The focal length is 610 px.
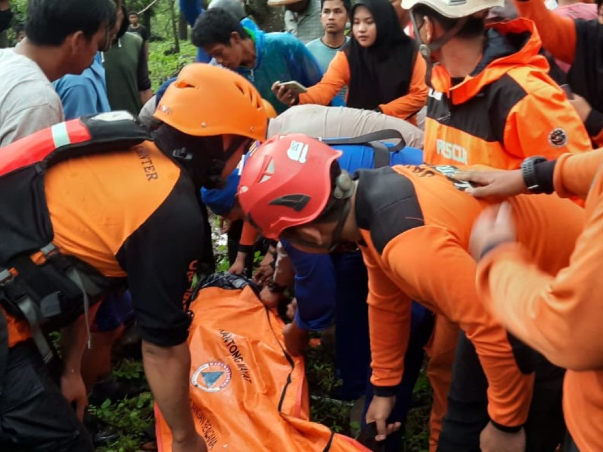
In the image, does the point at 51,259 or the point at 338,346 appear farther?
the point at 338,346

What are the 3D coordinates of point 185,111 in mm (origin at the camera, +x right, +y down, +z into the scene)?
(-400, -395, 2113)

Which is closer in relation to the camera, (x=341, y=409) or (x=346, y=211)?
(x=346, y=211)

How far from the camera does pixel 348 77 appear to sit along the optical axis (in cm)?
439

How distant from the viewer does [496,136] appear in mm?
2369

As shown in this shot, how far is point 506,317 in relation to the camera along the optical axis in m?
1.18

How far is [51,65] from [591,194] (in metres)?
2.29

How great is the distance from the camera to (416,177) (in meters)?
2.02

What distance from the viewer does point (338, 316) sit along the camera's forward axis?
331 cm

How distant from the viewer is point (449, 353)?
2809 millimetres

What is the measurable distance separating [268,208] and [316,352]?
2037mm

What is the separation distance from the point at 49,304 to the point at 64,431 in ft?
1.63

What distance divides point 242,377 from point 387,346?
1.08m

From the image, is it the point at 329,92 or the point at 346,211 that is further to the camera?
the point at 329,92

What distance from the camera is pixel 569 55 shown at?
2880mm

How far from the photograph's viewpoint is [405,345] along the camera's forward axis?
2.56 m

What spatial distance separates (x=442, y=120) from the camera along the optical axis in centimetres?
263

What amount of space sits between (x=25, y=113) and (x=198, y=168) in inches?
31.6

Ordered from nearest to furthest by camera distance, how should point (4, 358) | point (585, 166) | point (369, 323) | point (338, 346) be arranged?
point (585, 166) < point (4, 358) < point (369, 323) < point (338, 346)

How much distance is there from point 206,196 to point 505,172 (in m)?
1.79

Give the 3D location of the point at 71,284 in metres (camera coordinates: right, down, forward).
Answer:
(-0.75, 0.19, 2.00)

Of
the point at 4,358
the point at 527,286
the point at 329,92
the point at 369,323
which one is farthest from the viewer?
the point at 329,92

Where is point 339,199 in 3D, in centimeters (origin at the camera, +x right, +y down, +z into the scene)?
(13, -9, 206)
